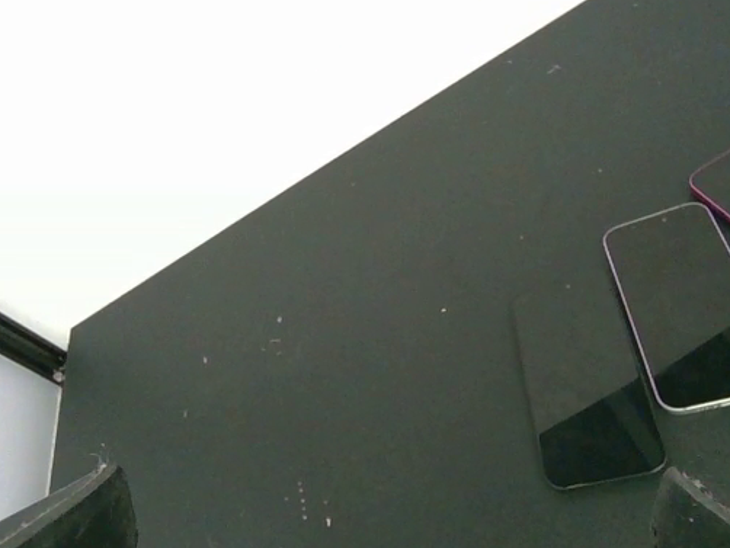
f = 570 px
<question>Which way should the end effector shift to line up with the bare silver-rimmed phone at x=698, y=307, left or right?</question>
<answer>right</answer>
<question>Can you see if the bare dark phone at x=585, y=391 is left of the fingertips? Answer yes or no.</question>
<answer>no</answer>
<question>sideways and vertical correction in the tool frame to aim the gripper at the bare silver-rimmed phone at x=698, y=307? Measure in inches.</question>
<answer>right by 7.4, then down by 3.2</answer>
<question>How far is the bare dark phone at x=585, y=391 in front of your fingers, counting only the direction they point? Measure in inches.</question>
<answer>9.1</answer>
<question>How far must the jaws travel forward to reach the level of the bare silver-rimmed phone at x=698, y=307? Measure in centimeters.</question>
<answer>25.0</answer>
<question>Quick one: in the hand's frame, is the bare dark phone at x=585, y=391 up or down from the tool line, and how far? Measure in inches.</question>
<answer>down by 5.2</answer>
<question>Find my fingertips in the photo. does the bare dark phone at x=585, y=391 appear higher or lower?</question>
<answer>higher</answer>
